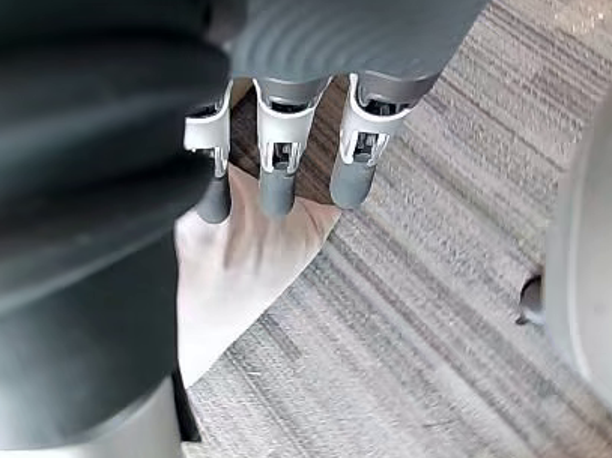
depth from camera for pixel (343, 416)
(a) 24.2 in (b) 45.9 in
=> (a) 24.2 in
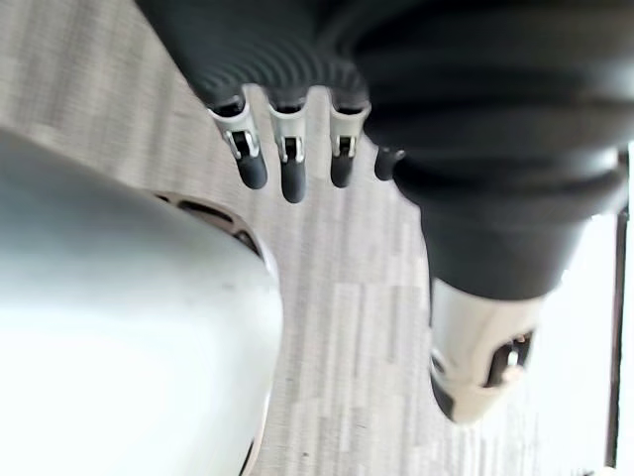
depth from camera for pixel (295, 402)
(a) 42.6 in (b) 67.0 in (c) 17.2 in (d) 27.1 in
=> (d) 27.1 in
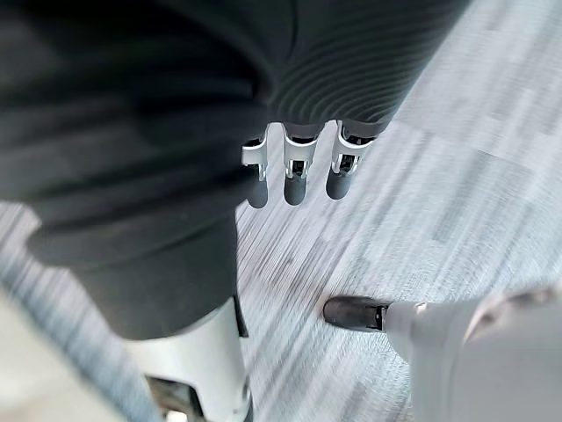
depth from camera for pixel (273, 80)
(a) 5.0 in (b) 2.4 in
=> (b) 2.4 in
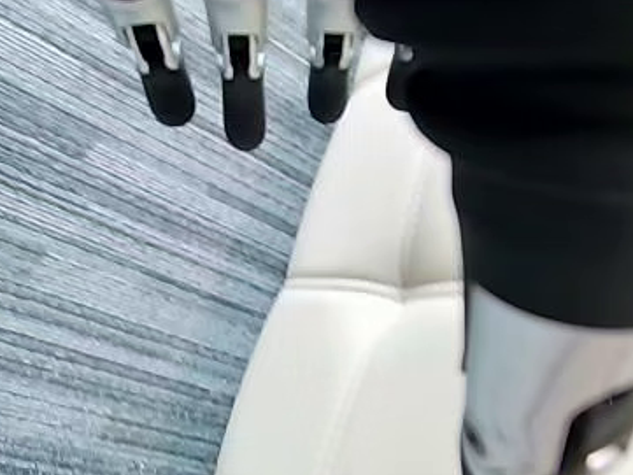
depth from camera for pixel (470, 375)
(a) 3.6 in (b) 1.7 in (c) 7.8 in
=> (a) 3.6 in
